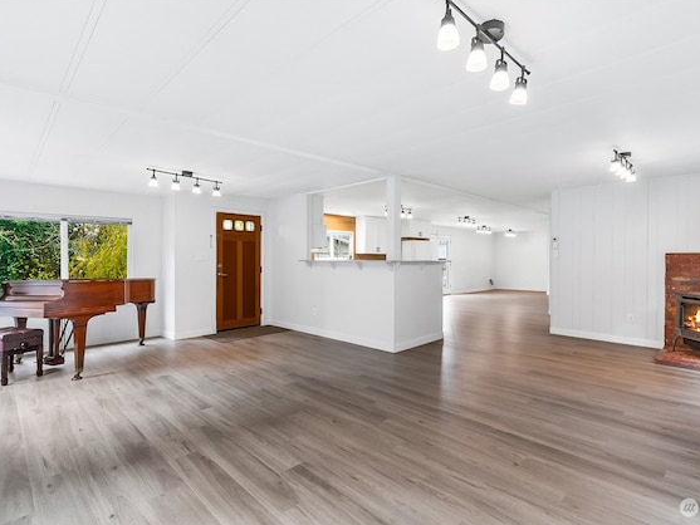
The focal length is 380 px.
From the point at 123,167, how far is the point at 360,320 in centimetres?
351

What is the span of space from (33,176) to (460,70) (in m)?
5.45

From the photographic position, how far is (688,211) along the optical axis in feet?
15.4

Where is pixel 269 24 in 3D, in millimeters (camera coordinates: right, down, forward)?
(-371, -1112, 1790)

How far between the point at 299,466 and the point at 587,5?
9.09ft

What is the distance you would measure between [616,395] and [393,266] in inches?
107

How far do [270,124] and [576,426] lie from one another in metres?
3.31

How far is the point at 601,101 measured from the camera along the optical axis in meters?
2.52

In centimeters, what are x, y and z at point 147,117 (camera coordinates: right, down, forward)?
(-153, -111, 298)

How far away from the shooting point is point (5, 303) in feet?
13.3

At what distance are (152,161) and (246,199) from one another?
2631 mm

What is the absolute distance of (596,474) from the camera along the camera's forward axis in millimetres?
2083

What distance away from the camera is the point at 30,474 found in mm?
2306

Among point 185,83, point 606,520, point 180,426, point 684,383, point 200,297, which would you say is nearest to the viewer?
point 606,520

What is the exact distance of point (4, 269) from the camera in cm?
531

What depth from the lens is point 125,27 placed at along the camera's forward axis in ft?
6.03

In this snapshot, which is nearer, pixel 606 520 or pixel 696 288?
pixel 606 520

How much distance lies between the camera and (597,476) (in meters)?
2.06

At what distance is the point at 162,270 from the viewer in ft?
21.1

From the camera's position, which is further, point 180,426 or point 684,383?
point 684,383

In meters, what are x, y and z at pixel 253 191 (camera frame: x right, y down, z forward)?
(-1.56, -1.16, 6.27)

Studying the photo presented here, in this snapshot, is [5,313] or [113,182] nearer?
[5,313]

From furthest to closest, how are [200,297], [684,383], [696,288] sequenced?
[200,297], [696,288], [684,383]
